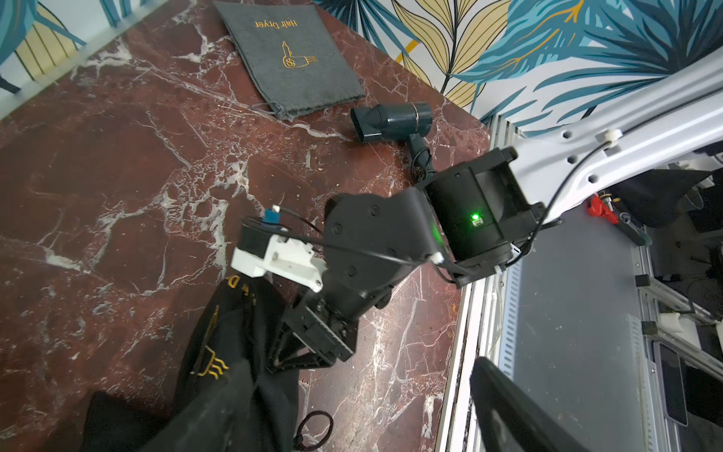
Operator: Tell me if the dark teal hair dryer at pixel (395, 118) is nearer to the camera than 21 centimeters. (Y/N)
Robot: N
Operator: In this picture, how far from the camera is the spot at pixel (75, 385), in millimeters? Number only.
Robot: 272
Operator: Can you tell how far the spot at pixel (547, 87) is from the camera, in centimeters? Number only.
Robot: 60.8
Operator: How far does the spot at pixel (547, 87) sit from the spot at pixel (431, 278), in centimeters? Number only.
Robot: 53.2
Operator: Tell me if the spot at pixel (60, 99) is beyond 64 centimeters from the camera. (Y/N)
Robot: N
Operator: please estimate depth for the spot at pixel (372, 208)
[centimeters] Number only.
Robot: 16.1
